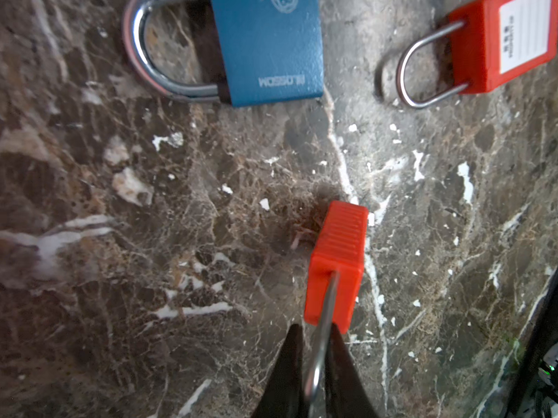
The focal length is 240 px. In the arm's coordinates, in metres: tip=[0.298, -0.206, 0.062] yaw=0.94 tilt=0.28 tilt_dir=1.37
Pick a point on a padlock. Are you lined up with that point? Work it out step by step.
Padlock: pixel (502, 33)
Spot straight below the gripper: (288, 263)
Offset right in the image: about 0.102 m
Offset up in the image: about 0.112 m
Image right, in the arm's axes = (cos(yaw), sin(yaw)) = (cos(0.94), sin(0.94)) = (0.590, 0.808)
Image up, in the arm's axes = (-sin(yaw), cos(yaw)) = (-0.808, 0.590)
Move = offset right * image right + offset up * image up = 0.102 * (0.590, 0.808) + 0.112 * (-0.808, 0.590) = (-0.030, 0.148) m
Target = tip + move = (0.298, -0.206) + (-0.030, 0.148) = (0.268, -0.058) m
Length of the move = sqrt((-0.030)^2 + 0.148^2) = 0.151 m
Lined up (within 0.02 m)? 0.151 >= 0.02, so no
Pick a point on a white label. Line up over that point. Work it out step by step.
White label: pixel (522, 15)
Spot straight below the gripper: (288, 263)
Offset right in the image: about 0.112 m
Offset up in the image: about 0.119 m
Image right, in the arm's axes = (cos(yaw), sin(yaw)) = (cos(0.94), sin(0.94)) = (0.590, 0.808)
Image up, in the arm's axes = (-sin(yaw), cos(yaw)) = (-0.808, 0.590)
Move = offset right * image right + offset up * image up = 0.112 * (0.590, 0.808) + 0.119 * (-0.808, 0.590) = (-0.030, 0.161) m
Target = tip + move = (0.298, -0.206) + (-0.030, 0.161) = (0.268, -0.045) m
Length of the move = sqrt((-0.030)^2 + 0.161^2) = 0.164 m
Lined up before moving (within 0.02 m)? 0.164 >= 0.02, so no
